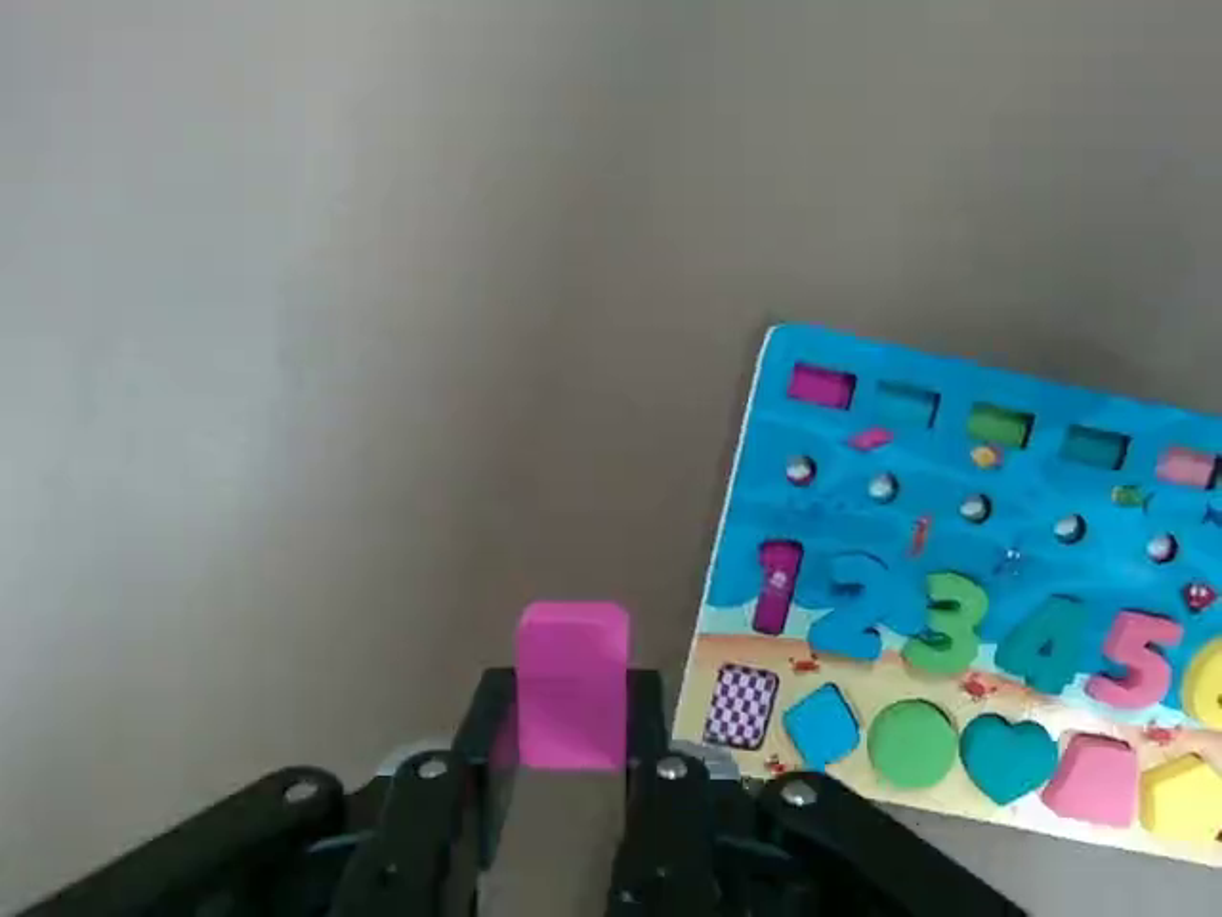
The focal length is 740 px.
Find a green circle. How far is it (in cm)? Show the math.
Position in the image: (913, 740)
Opposite edges: (867, 744), (957, 744)
Apparent size = 957 - 867 = 90 px
True size ≈ 3.6 cm
Distance from the camera = focal length * true size / apparent size = 740 * 3.6 / 90 = 29.6 cm
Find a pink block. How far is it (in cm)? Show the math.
Position in the image: (569, 640)
Opposite edges: (572, 602), (572, 768)
Apparent size = 768 - 602 = 166 px
True size ≈ 3.4 cm
Distance from the camera = focal length * true size / apparent size = 740 * 3.4 / 166 = 15.2 cm
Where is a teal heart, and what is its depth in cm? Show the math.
Position in the image: (1007, 755)
Opposite edges: (980, 717), (1034, 789)
Apparent size = sqrt((1034 - 980)^2 + (789 - 717)^2) = 90 px
True size ≈ 3.8 cm
Distance from the camera = focal length * true size / apparent size = 740 * 3.8 / 90 = 31.2 cm
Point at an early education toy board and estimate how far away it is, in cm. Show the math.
Position in the image: (961, 610)
Opposite edges: (944, 811), (1029, 378)
Apparent size = sqrt((1029 - 944)^2 + (811 - 378)^2) = 441 px
True size ≈ 17.8 cm
Distance from the camera = focal length * true size / apparent size = 740 * 17.8 / 441 = 29.9 cm
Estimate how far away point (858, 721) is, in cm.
29.6
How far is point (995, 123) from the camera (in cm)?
27.0
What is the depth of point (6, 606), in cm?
28.9
